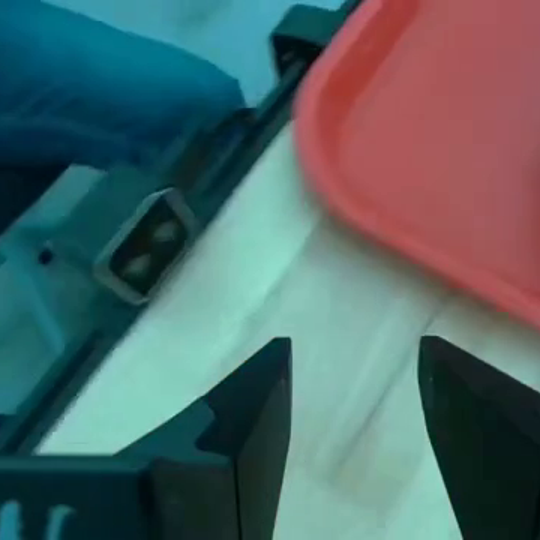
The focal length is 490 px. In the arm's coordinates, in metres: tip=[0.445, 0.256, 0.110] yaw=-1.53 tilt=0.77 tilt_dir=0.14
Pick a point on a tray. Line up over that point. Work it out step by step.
Tray: pixel (452, 92)
Spot straight below the gripper: (353, 412)
Gap right in the image: about 0.054 m
Gap up in the image: about 0.157 m
Image right, in the arm's axes = (cos(yaw), sin(yaw)) = (cos(-1.53), sin(-1.53)) = (0.041, -0.999)
Image up, in the arm's axes = (-sin(yaw), cos(yaw)) = (0.999, 0.041)
Move = gap right * image right + gap up * image up = 0.054 * (0.041, -0.999) + 0.157 * (0.999, 0.041) = (0.159, -0.048) m
Target = tip + move = (0.445, 0.256) + (0.159, -0.048) = (0.604, 0.208) m
Distance to move = sqrt(0.159^2 + (-0.048)^2) = 0.166 m
Lined up before the move (within 0.02 m)? 0.166 >= 0.02, so no
